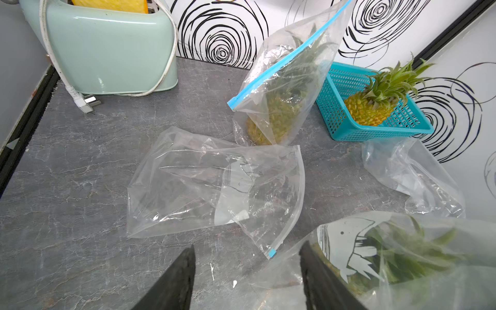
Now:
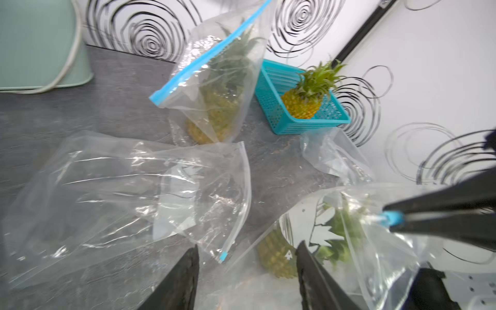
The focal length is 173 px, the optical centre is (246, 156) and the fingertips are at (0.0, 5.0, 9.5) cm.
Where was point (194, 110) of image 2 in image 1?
[258, 114]
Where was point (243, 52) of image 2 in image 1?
[312, 58]
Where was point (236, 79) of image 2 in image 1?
[301, 85]
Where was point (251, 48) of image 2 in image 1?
[319, 54]
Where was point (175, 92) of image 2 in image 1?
[247, 98]
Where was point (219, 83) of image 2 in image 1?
[284, 89]
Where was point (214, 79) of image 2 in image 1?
[281, 86]
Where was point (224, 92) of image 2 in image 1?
[287, 97]
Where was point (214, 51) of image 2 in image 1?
[285, 60]
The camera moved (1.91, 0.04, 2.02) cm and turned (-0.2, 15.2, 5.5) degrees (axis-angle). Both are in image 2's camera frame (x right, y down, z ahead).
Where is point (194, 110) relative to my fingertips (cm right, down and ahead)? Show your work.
In image 1: (258, 114)
Lens distortion: small
Without the rotation = (258, 114) rotated by (0.2, -15.2, -5.5) degrees = (207, 114)
Shift in x = 207 − 194 = 13 px
Pixels from centre = 207 − 246 = -39 px
Depth = (focal length × move right − pixels from centre × move ahead) ÷ shift = (173 × 1.91 − (-39) × 2.02) ÷ 13 = (330.43 − (-78.78)) ÷ 13 = 409.21 ÷ 13 = 31.5 cm
Right of the camera ≈ -9.4 cm
Down from the camera ≈ -7.8 cm
Offset = (right, down, depth) − fingertips = (-9.4, -7.8, 31.5) − (0.0, 5.0, 9.5) = (-9.4, -12.8, 22.0) cm
If I closed now, would that point be between the fingertips? no
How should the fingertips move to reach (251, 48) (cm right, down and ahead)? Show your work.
In image 1: (319, 54)
Lens distortion: small, but non-square pixels can throw off triangulation
Depth by eye ≈ 26.4 cm
Right of the camera ≈ 0.7 cm
Down from the camera ≈ -15.4 cm
Offset = (right, down, depth) − fingertips = (0.7, -15.4, 26.4) − (0.0, 5.0, 9.5) = (0.7, -20.4, 16.9) cm
If I closed now, would that point be between the fingertips? no
